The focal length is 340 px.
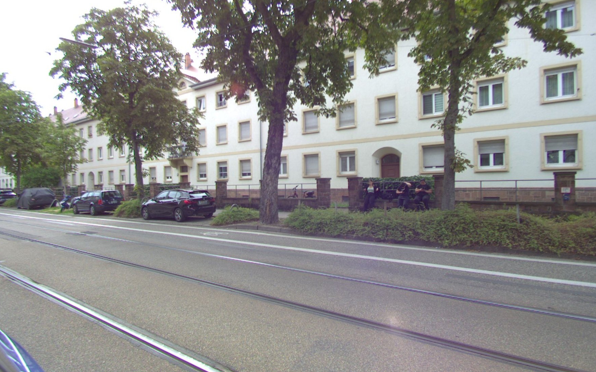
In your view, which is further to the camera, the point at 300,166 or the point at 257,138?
the point at 257,138

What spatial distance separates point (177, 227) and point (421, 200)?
9.43 metres

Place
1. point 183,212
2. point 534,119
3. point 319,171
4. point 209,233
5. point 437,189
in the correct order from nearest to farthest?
point 209,233, point 437,189, point 183,212, point 534,119, point 319,171

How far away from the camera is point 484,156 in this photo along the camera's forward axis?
17.9 meters

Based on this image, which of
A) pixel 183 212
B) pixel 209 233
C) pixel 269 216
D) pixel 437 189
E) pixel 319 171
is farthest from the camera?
pixel 319 171

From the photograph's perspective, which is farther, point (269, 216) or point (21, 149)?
point (21, 149)

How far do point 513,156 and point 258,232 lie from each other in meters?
13.4

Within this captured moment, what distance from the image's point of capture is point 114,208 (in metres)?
19.5

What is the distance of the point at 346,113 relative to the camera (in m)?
22.1

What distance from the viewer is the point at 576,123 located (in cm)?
1543

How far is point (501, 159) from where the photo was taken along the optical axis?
17472 millimetres

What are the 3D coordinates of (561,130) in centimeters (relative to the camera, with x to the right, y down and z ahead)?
(1184, -243, 1569)

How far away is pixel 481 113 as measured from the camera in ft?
57.4

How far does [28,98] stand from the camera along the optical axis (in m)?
30.1

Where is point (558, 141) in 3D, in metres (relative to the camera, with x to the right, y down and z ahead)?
(11.87, -1.96, 15.91)

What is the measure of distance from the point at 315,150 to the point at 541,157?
1238 cm

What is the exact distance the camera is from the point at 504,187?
1699 centimetres

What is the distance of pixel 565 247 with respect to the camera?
704 cm

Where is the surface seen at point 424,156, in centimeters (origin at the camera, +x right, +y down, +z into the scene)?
(708, -163, 1931)

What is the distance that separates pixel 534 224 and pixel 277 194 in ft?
25.1

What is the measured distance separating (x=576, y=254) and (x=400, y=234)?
3.42 m

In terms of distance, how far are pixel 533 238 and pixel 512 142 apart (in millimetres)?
11224

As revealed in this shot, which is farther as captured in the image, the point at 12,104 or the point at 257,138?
the point at 12,104
